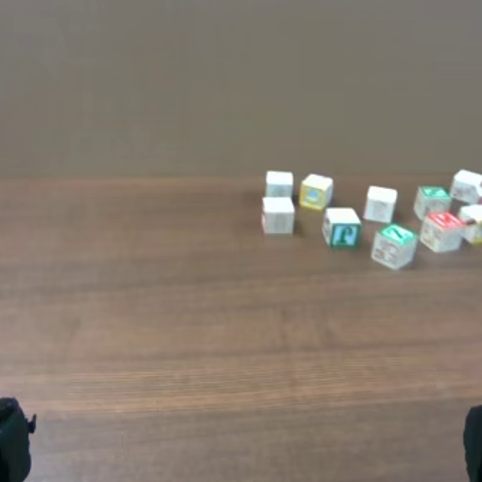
From the camera's viewpoint, is the gripper to the left of the green-faced cube located at <341, 219>?
=> yes
Relative to the pale soccer-ball cube located at <394, 238>, is the gripper positioned on the left or the right in this image?
=> left
Would the fingertips overshoot the green-faced cube located at <341, 219> if the gripper advanced 500 mm?
=> yes
Does 400 mm of forward motion overshoot the pale soccer-ball cube located at <394, 238>, in terms of where the gripper's fingertips end up?
=> yes
